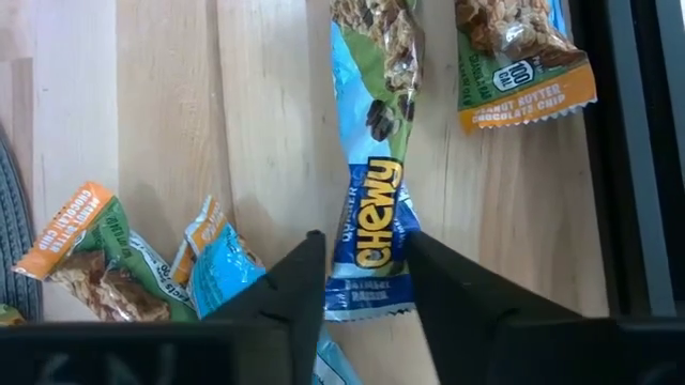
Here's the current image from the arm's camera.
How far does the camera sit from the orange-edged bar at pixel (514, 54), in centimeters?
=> 10.2cm.
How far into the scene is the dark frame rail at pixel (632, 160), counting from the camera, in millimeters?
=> 105mm.
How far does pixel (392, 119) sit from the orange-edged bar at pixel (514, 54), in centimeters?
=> 4.3cm.
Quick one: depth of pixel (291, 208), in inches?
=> 5.2in.
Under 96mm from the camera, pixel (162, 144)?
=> No.
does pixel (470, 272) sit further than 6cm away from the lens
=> Yes.
